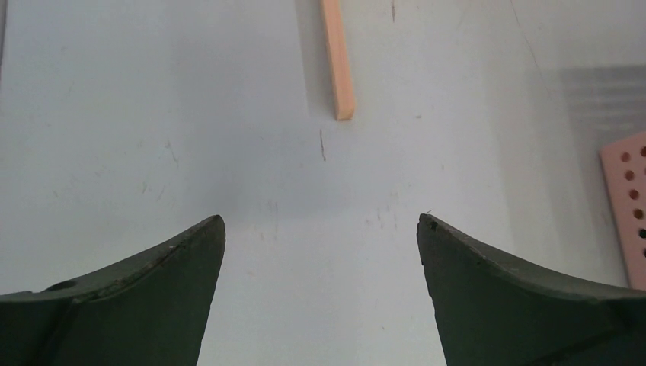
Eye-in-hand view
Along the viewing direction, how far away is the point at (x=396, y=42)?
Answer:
281 millimeters
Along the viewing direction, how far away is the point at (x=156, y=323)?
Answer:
88 millimeters
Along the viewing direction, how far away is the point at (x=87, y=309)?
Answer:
63 millimeters
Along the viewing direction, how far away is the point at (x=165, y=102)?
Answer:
256 millimeters
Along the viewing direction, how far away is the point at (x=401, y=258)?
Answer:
248 millimeters
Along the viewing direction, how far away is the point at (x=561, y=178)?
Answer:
269 millimeters
